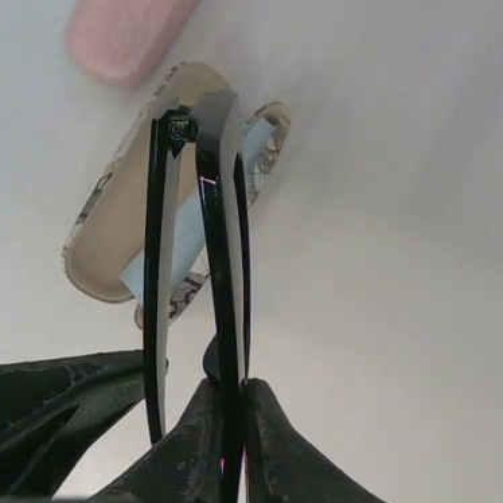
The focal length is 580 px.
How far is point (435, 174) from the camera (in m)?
0.36
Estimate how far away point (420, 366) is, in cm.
35.0
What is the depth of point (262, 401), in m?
0.12
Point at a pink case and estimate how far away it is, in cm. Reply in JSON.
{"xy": [120, 30], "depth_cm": 37.2}
